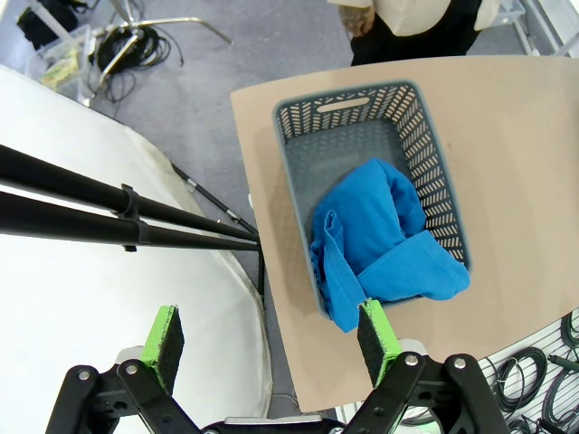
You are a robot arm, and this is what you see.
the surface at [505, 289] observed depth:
52.0 centimetres
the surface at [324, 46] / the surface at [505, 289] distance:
145.2 centimetres
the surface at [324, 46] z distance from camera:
152.3 centimetres
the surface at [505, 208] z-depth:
53.6 centimetres
